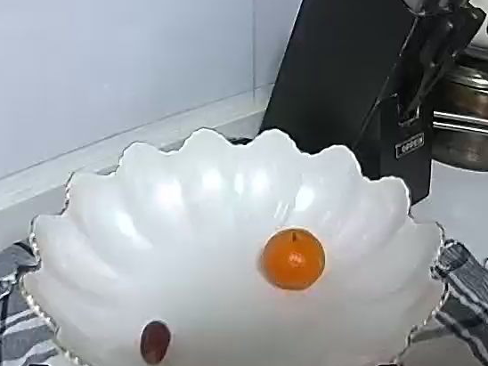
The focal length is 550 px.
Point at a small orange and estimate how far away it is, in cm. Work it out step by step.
Position in the image: (295, 259)
Opposite edges: (261, 259), (324, 259)
Size in pixels = 324 − 261 = 63 px
Actual size ≈ 4.6 cm
Depth = focal length × actual size / size in pixels = 550 × 4.6 / 63 = 40.2 cm
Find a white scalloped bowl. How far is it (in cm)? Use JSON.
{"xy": [166, 235], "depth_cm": 45.2}
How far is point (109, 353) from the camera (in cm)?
34.6
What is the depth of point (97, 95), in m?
0.466
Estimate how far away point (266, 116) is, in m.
0.544
